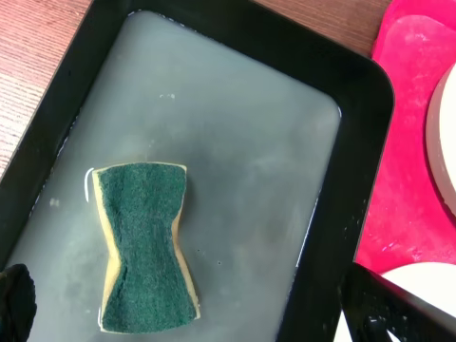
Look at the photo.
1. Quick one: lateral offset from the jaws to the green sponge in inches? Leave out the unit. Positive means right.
-0.7
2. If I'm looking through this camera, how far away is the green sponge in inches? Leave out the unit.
6.2
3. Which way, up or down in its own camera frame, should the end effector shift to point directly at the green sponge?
down
